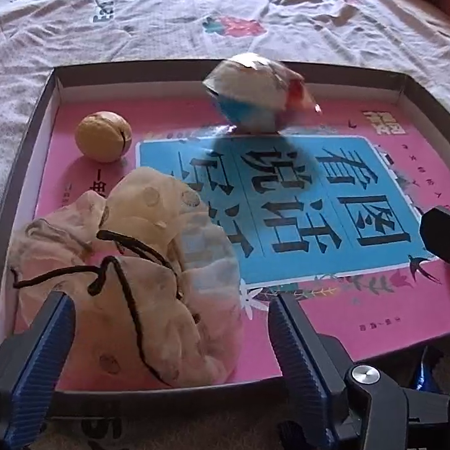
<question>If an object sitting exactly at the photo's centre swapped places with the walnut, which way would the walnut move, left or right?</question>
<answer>Right</answer>
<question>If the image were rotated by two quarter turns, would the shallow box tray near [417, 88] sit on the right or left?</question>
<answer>Left</answer>
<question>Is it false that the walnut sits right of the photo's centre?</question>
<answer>Yes</answer>
